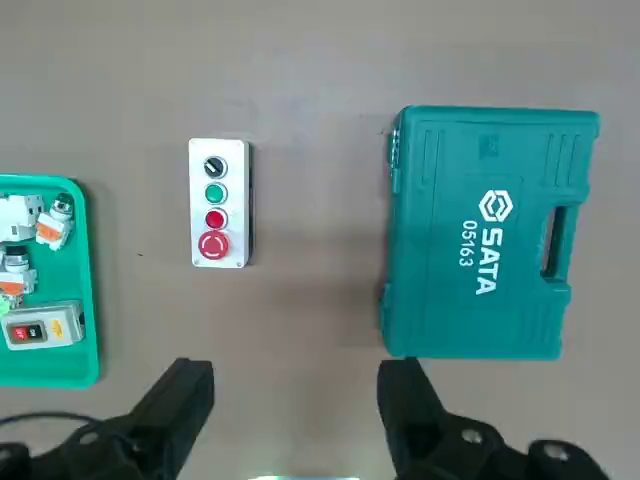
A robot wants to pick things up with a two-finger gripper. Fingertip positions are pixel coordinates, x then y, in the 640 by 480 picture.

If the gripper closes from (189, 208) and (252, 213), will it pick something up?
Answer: Yes

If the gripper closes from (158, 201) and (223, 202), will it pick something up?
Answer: No

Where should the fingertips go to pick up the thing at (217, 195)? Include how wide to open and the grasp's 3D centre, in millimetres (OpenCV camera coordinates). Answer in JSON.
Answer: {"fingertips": [[188, 202], [254, 204]], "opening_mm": 90, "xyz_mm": [-138, -55, 525]}

